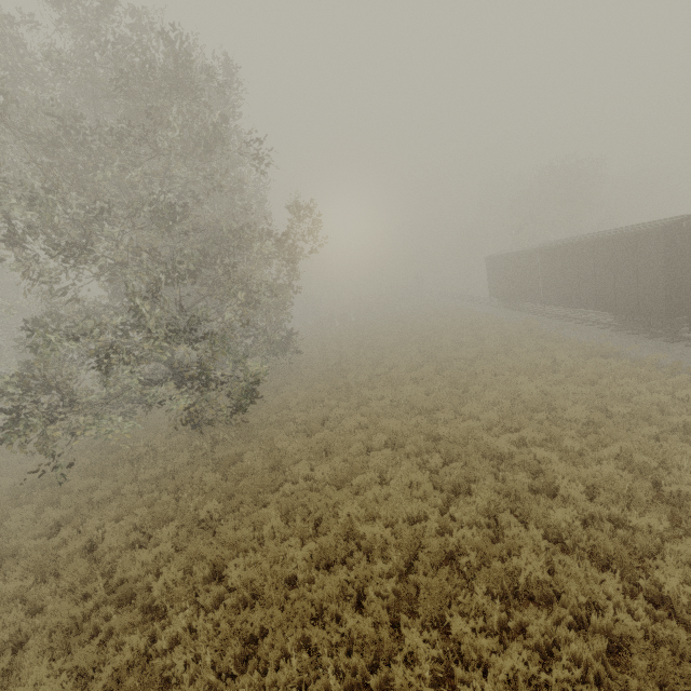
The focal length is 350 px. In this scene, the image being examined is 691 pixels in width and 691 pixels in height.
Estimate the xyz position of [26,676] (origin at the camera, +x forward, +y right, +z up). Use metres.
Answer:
(5.71, -5.27, -5.47)

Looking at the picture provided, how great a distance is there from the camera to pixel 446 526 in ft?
24.1

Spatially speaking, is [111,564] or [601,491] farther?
[111,564]

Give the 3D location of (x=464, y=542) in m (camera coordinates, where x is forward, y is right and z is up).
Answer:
(6.61, 2.28, -3.77)

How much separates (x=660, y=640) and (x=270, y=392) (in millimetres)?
18239

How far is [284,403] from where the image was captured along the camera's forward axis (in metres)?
16.7

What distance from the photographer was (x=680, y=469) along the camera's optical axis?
7.87 meters

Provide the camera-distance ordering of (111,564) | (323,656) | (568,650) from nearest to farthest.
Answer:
(568,650) → (323,656) → (111,564)

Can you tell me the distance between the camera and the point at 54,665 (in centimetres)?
569

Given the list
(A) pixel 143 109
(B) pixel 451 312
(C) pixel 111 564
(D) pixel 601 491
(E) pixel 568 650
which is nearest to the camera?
(E) pixel 568 650

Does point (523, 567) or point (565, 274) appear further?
point (565, 274)

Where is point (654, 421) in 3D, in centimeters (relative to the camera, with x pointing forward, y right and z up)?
(946, 847, -208)

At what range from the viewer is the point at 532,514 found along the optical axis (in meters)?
6.88

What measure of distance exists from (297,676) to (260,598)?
1.96 metres

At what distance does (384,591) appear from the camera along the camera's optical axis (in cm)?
621

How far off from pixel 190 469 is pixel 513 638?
10.4 meters

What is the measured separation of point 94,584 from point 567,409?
13.8 m

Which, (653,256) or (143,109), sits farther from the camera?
(653,256)

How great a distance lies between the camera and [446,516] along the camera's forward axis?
7422mm

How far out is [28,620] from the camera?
7043 millimetres

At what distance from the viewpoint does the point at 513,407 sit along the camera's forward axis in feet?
38.1
